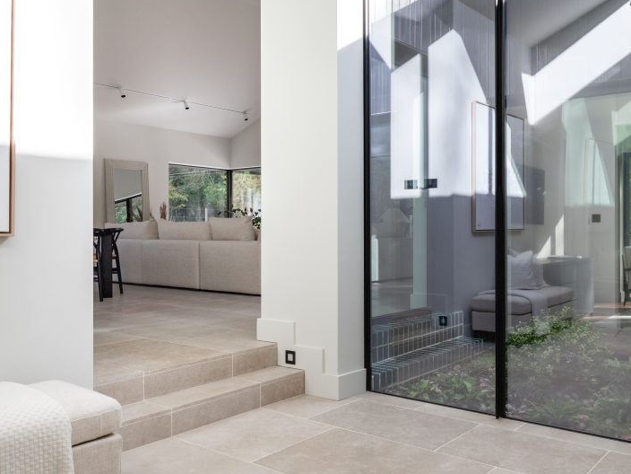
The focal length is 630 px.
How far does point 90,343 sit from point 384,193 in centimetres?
178

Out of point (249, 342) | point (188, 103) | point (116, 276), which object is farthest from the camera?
point (188, 103)

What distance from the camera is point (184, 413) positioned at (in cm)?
307

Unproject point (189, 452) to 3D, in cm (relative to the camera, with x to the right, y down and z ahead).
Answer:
(-53, 91, 280)

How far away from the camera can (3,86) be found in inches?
95.7

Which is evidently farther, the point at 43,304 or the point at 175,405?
the point at 175,405

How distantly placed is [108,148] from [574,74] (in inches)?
348

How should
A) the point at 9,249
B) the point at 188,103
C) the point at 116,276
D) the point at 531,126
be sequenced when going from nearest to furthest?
the point at 9,249, the point at 531,126, the point at 116,276, the point at 188,103

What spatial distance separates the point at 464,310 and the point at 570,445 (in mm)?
866

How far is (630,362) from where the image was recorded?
2.74 metres

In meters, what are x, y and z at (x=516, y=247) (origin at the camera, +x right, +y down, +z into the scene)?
(1.01, 0.05, 3.12)

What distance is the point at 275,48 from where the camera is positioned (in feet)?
12.7

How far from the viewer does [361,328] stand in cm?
373

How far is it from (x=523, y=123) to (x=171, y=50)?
22.0ft

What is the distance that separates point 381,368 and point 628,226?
163cm

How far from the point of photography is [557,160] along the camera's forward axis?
9.60 ft

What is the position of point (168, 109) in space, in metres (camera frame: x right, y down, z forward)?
(-2.42, -2.12, 10.65)

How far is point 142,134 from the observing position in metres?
10.9

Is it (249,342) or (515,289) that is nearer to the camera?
(515,289)

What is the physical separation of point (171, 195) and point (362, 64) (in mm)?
8293

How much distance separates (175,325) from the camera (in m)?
4.64

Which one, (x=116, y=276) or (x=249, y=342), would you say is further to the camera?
(x=116, y=276)

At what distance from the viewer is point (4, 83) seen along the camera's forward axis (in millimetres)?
2433
